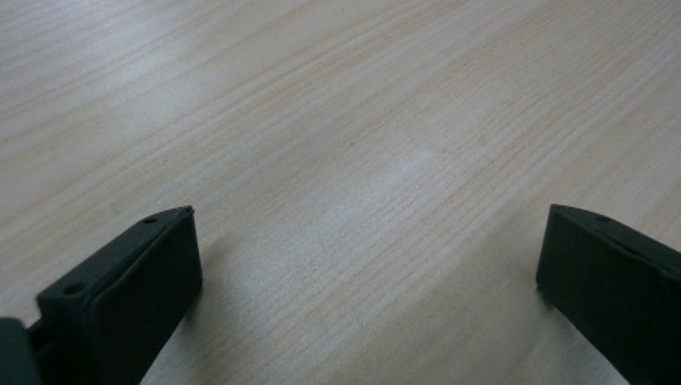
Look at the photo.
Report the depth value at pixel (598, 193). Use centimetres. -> 12.0cm
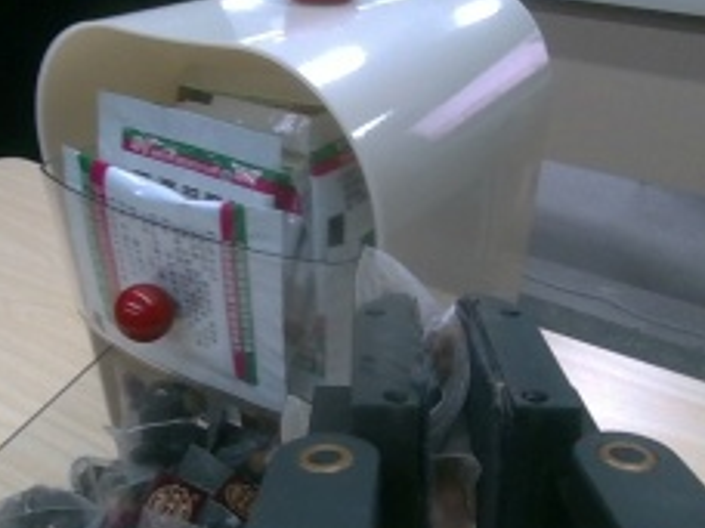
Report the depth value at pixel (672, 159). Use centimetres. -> 146.8cm
